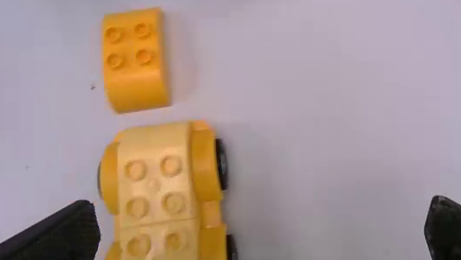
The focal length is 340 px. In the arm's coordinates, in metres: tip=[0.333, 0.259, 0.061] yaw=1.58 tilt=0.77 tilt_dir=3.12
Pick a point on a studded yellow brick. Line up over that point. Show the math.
Studded yellow brick: pixel (134, 55)
Going straight down, the gripper lands at: (257, 211)
Error right in the picture: about -0.067 m
Error up in the picture: about 0.083 m
Picture right, in the arm's axes = (cos(yaw), sin(yaw)) = (cos(1.58), sin(1.58)) = (-0.009, 1.000)
Picture up, in the arm's axes = (-sin(yaw), cos(yaw)) = (-1.000, -0.009)
Move = error right * picture right + error up * picture up = -0.067 * (-0.009, 1.000) + 0.083 * (-1.000, -0.009) = (-0.082, -0.068) m
Goal = tip + move = (0.333, 0.259) + (-0.082, -0.068) = (0.251, 0.191) m
Distance to move = sqrt((-0.082)^2 + (-0.068)^2) = 0.107 m
Lined up before the move (within 0.02 m)? 0.107 >= 0.02, so no
